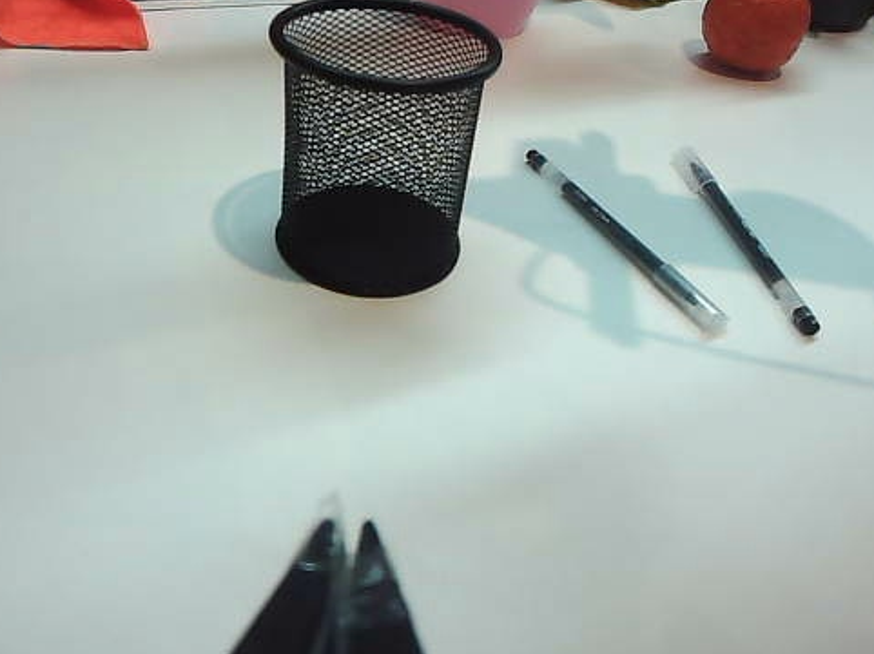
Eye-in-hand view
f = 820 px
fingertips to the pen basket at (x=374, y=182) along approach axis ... 0.22 meters.
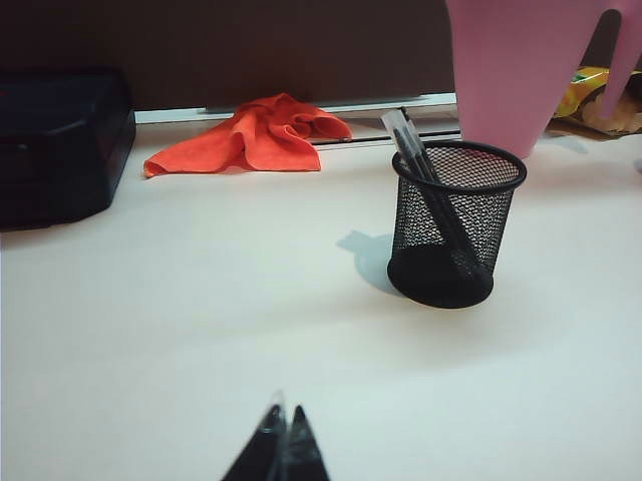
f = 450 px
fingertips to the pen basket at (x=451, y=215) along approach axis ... 0.21 meters.
